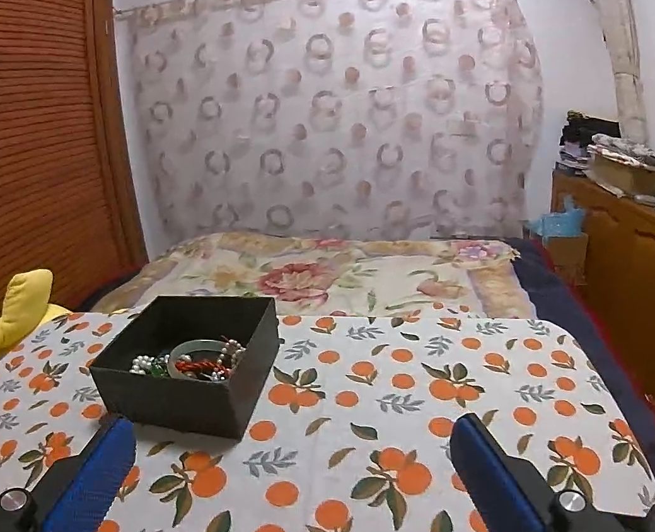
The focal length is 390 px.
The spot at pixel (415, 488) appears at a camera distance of 0.2 meters.
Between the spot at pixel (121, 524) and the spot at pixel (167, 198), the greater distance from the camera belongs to the spot at pixel (167, 198).
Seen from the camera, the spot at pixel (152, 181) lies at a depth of 2.2 meters.
